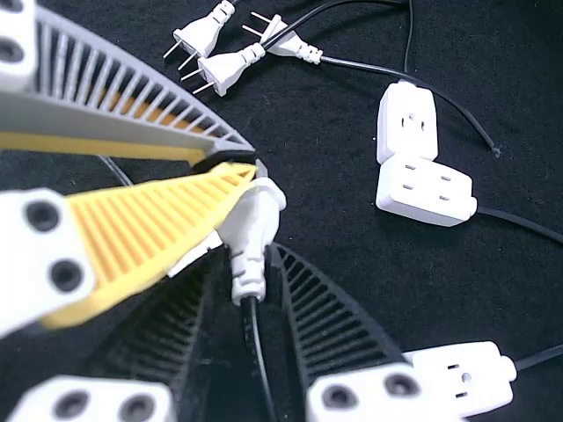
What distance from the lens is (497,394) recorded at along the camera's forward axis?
186 millimetres

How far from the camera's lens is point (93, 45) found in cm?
9.2

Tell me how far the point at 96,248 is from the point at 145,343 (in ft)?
0.079

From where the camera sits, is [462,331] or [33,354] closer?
[33,354]

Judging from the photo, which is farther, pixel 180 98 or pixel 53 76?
pixel 180 98

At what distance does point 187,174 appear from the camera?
0.221m

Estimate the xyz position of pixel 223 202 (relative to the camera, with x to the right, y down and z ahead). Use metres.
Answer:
(-0.014, -0.001, 0.107)

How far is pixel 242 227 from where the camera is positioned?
128 millimetres

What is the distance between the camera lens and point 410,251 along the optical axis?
0.223 metres

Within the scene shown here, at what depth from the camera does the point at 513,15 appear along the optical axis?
0.302 meters

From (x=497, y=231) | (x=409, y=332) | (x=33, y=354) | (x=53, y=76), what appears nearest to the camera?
(x=53, y=76)

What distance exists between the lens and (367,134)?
0.810 feet

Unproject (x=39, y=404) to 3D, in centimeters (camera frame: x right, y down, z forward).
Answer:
(-4.0, 3.4, 6.8)

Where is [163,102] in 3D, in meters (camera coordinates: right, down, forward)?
(-0.030, -0.027, 0.105)

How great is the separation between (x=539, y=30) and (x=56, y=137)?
346mm

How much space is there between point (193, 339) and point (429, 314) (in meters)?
0.161

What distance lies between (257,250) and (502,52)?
0.867 ft

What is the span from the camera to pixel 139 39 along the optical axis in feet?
0.811

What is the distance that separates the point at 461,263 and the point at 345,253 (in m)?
0.067

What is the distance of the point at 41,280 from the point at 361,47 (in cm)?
25.5

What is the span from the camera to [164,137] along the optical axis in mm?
104

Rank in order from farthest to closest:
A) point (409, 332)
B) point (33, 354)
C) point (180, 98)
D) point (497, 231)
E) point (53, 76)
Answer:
point (497, 231) → point (409, 332) → point (33, 354) → point (180, 98) → point (53, 76)

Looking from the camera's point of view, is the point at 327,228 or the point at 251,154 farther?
the point at 327,228
